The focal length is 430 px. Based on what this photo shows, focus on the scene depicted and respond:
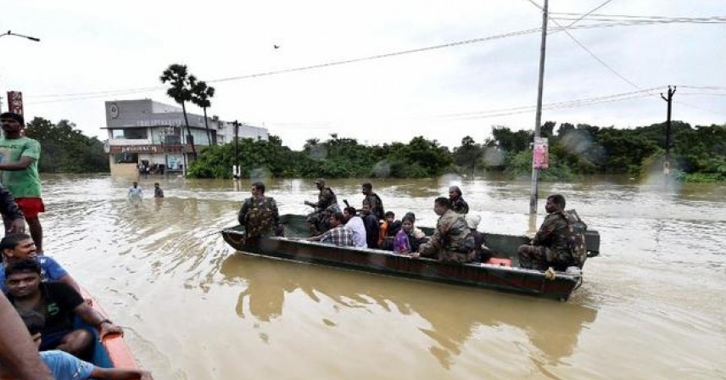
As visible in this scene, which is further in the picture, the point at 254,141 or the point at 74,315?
the point at 254,141

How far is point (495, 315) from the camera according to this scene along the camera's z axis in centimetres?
520

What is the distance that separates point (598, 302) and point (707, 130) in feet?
123

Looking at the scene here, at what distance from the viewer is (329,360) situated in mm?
4133

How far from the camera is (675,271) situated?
6.89 metres

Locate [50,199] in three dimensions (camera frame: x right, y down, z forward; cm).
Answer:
(-1336, 42, 1858)

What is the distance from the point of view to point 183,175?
37.5 m

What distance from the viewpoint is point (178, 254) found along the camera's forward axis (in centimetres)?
817

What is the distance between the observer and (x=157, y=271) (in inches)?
276

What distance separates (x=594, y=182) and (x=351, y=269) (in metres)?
27.5

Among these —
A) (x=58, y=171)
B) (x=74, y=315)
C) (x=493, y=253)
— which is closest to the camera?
(x=74, y=315)

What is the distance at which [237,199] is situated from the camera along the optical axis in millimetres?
18766

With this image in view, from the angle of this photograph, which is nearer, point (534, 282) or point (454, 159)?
point (534, 282)

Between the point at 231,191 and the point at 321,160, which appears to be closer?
the point at 231,191

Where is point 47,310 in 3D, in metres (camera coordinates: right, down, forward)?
(-2.06, 0.78, 2.83)

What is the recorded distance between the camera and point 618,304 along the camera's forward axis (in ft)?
18.0

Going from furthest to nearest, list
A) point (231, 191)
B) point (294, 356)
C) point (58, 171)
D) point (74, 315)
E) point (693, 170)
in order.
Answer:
1. point (58, 171)
2. point (693, 170)
3. point (231, 191)
4. point (294, 356)
5. point (74, 315)

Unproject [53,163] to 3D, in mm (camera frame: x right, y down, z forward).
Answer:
(-33914, -2929, 47687)

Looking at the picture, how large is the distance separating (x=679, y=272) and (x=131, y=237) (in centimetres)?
1052

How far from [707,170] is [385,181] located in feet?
66.8

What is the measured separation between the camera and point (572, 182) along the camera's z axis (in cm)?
3008

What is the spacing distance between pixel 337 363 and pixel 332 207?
4133mm

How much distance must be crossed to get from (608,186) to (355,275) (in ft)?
79.6
